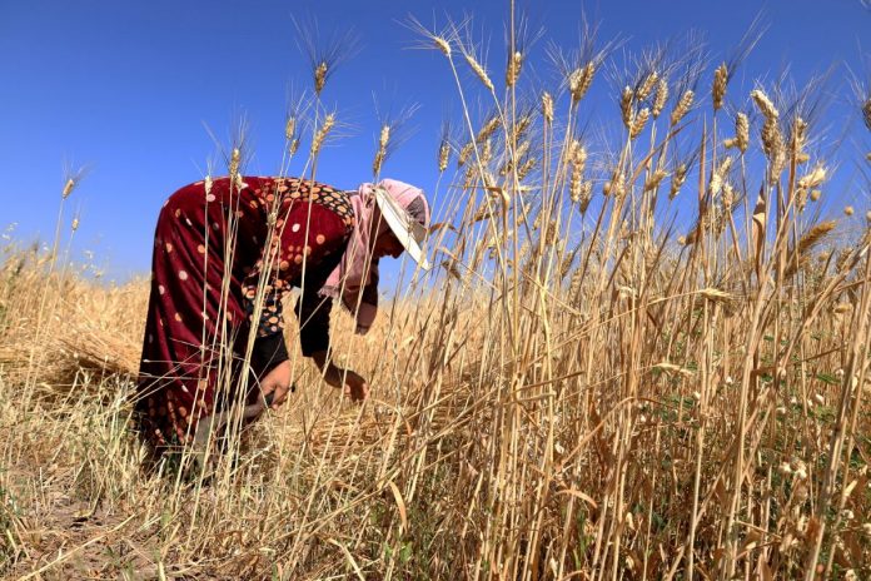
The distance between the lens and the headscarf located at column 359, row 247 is 7.4ft.
